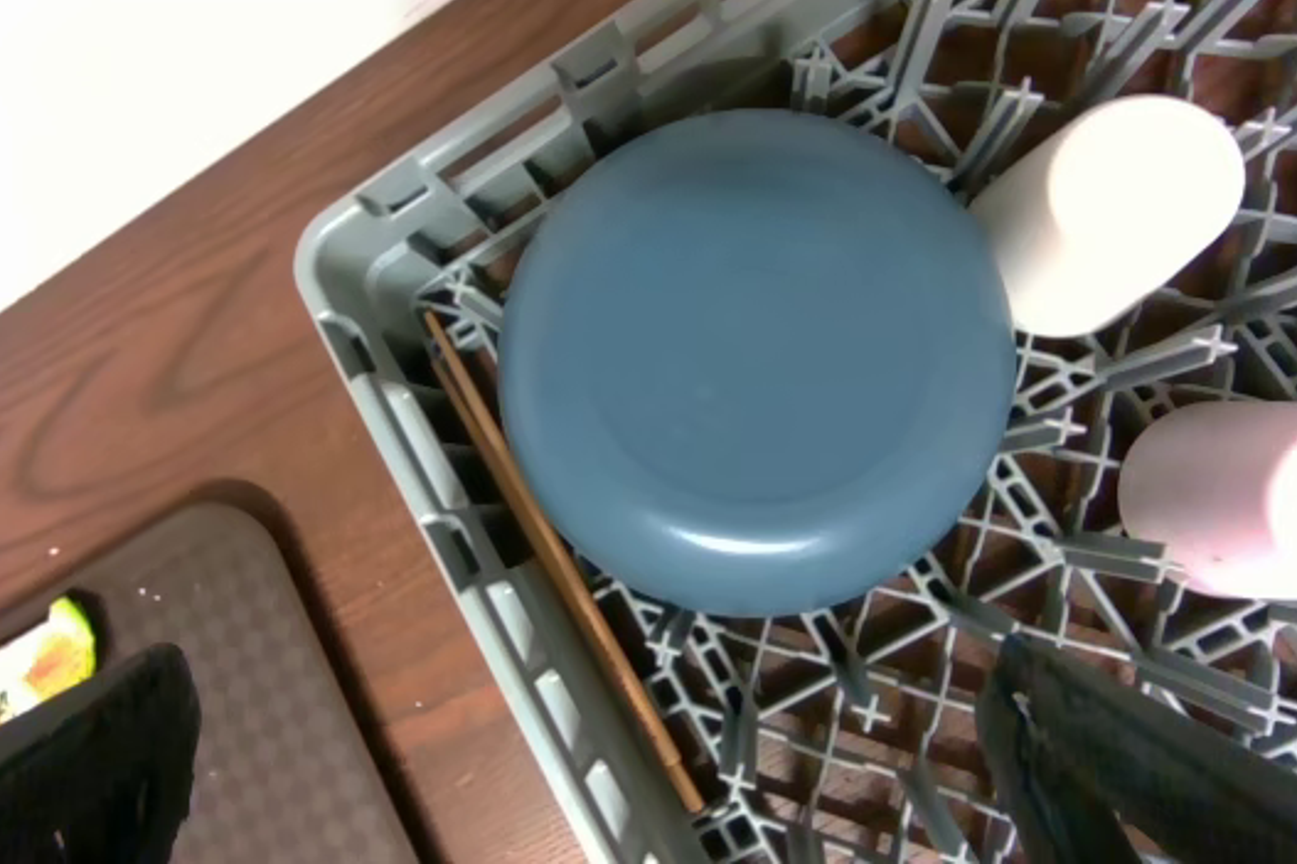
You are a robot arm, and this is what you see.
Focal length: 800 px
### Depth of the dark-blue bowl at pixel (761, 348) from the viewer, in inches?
10.7

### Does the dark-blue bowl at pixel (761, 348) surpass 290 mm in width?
nope

